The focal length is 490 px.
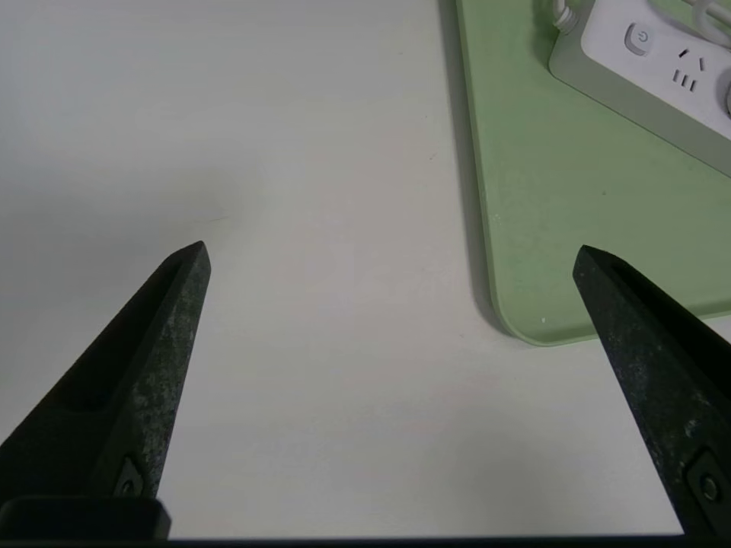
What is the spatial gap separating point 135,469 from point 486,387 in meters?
0.240

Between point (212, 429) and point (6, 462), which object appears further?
point (212, 429)

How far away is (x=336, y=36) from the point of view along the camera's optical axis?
0.273m

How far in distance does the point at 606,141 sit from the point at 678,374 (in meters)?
0.265

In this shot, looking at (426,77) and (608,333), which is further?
(426,77)

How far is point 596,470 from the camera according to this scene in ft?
1.002

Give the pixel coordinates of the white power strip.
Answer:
(697, 113)

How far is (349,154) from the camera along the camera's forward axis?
0.273 metres

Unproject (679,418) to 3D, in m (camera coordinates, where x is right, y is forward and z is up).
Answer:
(0.054, 0.085, -0.025)

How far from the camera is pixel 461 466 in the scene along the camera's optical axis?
28.5cm

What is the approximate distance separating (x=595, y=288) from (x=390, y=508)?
20.8cm

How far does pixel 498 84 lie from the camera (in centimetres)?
29.3

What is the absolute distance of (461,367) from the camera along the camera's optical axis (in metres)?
0.286

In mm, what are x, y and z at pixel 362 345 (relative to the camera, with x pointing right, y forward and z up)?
(-2, 273, -40)

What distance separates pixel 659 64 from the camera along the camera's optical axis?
283 millimetres

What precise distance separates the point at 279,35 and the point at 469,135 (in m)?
0.121

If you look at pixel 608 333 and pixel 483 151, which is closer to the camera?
pixel 608 333

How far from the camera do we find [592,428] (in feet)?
1.001
